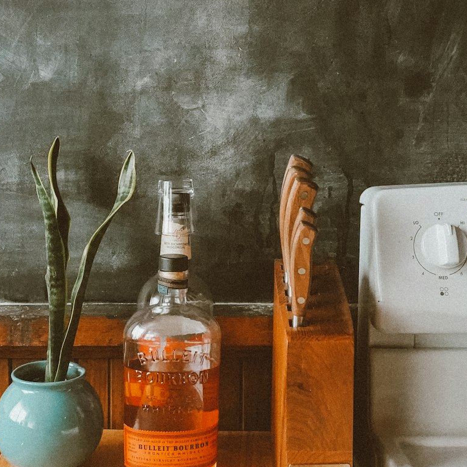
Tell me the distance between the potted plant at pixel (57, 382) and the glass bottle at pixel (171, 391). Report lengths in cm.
11 cm
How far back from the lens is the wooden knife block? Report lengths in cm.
84 cm
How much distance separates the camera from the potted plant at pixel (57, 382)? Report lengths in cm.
91 cm
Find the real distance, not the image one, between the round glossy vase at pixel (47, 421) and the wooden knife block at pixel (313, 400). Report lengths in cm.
24 cm
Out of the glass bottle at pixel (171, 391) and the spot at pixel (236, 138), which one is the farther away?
the spot at pixel (236, 138)
